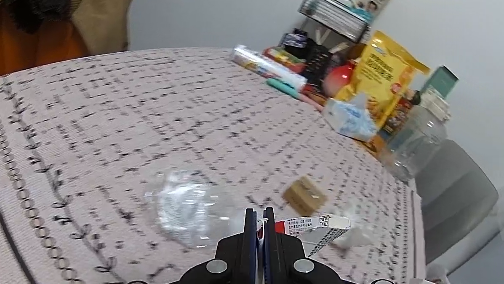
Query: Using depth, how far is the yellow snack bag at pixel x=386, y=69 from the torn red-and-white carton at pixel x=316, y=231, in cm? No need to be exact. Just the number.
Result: 71
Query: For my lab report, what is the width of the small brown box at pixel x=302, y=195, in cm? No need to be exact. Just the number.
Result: 5
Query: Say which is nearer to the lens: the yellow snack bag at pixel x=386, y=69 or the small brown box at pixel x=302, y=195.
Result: small brown box
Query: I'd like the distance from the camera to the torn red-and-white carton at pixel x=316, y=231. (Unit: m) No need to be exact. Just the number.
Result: 0.14
